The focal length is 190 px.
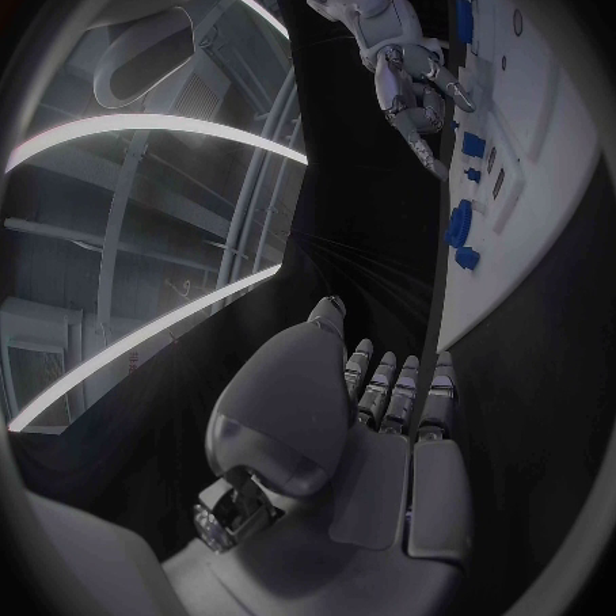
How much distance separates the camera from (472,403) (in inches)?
3.54

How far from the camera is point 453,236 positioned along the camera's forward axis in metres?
0.178

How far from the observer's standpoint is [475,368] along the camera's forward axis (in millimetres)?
101

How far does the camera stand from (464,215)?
15.1 centimetres

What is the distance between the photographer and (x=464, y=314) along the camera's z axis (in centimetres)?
13.5

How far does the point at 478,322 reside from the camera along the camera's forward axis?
0.361 feet

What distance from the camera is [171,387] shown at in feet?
2.031

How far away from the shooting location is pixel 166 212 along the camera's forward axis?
1607mm
